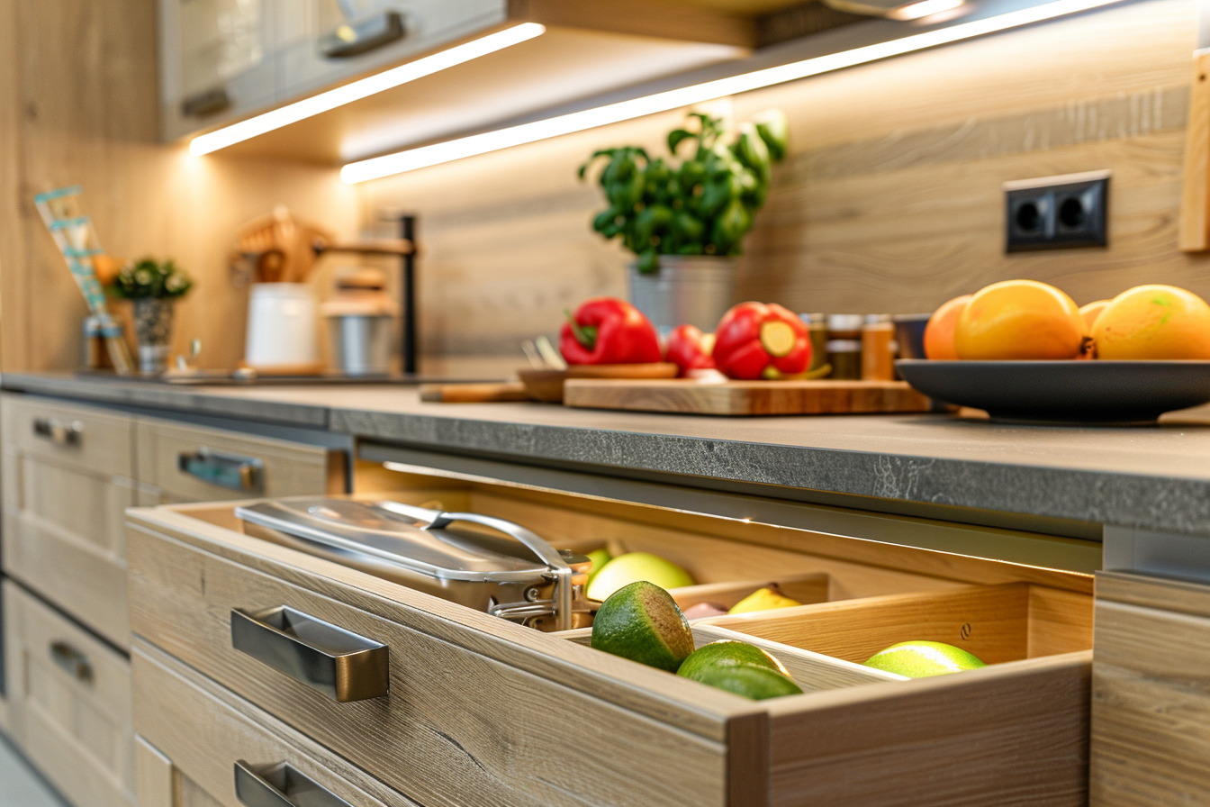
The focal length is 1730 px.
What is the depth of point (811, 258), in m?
1.849
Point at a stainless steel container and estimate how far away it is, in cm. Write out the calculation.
Position in the image: (438, 553)
Endpoints: (239, 510), (598, 603)
Size in pixels = sqrt((598 - 239)^2 + (603 - 510)^2) = 371 px
Real size: about 25.1 cm
Depth = focal length * real size / size in pixels = 1730 * 25.1 / 371 = 117.0 cm
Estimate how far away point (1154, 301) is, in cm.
119.1
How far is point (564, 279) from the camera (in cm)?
230.8
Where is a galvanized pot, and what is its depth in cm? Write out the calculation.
Position in the image: (685, 291)
Endpoints: (630, 298), (735, 285)
Size in pixels = sqrt((735 - 630)^2 + (298 - 285)^2) = 106 px
Real size: about 11.3 cm
Depth = focal length * real size / size in pixels = 1730 * 11.3 / 106 = 184.4 cm
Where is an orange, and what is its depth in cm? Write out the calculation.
Position in the image: (1020, 323)
Endpoints: (953, 330), (1083, 321)
Size in pixels = sqrt((1083 - 953)^2 + (330 - 321)^2) = 130 px
Real size: about 9.0 cm
Depth = focal length * real size / size in pixels = 1730 * 9.0 / 130 = 119.8 cm
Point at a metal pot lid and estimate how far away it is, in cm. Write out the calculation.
Position in the image: (401, 538)
Endpoints: (238, 508), (549, 569)
Size in pixels = sqrt((549 - 238)^2 + (569 - 508)^2) = 317 px
Real size: about 22.1 cm
Depth = focal length * real size / size in pixels = 1730 * 22.1 / 317 = 120.6 cm
